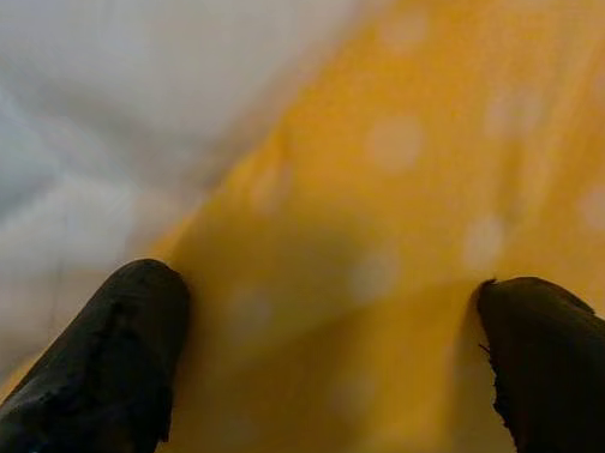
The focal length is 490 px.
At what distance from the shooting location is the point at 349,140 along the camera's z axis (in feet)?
0.30

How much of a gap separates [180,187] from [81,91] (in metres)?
0.03

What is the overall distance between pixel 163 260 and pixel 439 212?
0.06 metres

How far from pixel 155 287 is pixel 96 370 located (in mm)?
30

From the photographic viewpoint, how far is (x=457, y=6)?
89 mm

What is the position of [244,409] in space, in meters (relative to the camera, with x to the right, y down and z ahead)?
(-0.012, 0.038, 0.099)

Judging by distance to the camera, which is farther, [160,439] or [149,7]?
[149,7]

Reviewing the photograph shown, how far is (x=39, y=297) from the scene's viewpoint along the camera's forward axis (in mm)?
108

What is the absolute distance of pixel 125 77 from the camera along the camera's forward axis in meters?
0.10

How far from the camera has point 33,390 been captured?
0.06 m

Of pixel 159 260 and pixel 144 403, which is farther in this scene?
pixel 159 260

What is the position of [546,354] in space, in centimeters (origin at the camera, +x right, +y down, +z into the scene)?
(3.9, 2.1, 7.7)

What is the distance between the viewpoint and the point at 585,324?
0.08m

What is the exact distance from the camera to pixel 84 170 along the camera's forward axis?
0.10m

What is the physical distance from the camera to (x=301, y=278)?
0.10 m

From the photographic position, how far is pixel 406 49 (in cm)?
9.1

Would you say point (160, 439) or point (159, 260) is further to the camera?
point (159, 260)

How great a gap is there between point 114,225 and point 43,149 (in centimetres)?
2.0

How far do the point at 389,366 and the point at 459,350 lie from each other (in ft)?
0.05

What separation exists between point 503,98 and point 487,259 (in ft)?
0.10

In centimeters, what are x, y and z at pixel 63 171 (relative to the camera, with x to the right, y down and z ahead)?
(-5.0, -1.1, 9.9)
